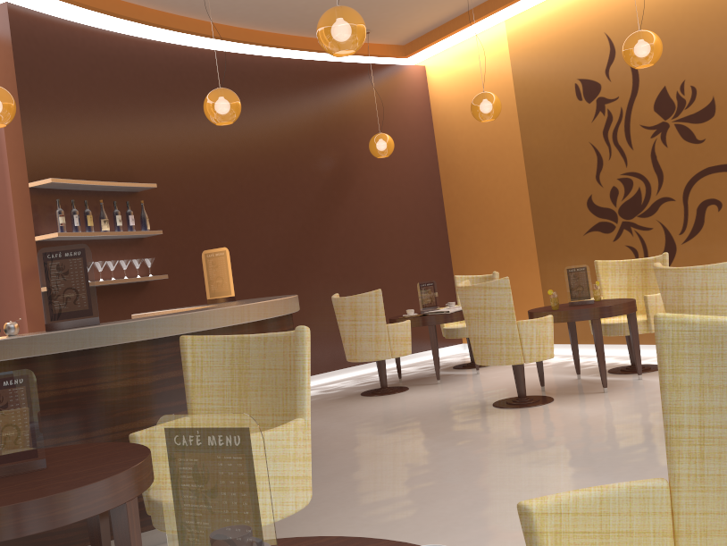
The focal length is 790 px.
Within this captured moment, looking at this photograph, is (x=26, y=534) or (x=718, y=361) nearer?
(x=718, y=361)

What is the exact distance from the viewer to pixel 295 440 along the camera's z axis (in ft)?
9.51

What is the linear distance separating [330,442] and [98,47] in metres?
4.31

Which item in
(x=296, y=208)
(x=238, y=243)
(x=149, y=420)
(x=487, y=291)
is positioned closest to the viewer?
(x=149, y=420)

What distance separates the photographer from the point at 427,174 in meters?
10.3

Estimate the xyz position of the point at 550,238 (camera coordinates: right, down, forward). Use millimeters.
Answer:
(2103, -394, 8999)

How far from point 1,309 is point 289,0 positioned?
413cm

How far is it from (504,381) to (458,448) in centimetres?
258

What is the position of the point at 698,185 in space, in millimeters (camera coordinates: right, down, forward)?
(3094, -810, 7427)

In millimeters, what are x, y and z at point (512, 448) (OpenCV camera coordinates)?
(911, 1074, 4932)

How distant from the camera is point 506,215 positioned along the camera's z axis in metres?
9.53

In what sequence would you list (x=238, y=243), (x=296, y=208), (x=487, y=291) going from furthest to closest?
(x=296, y=208), (x=238, y=243), (x=487, y=291)

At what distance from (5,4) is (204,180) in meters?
2.56

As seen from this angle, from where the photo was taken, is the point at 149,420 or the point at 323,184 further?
the point at 323,184

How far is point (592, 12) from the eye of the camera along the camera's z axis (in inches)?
322

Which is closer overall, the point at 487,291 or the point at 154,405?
the point at 154,405

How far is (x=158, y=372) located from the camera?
3.88 metres

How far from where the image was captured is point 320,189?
9.34 meters

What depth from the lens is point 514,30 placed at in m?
9.09

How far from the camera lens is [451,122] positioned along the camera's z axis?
33.3 ft

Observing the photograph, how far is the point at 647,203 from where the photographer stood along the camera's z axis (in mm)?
7908

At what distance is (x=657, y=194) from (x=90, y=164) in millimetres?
5380

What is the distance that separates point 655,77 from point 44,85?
5.63 meters
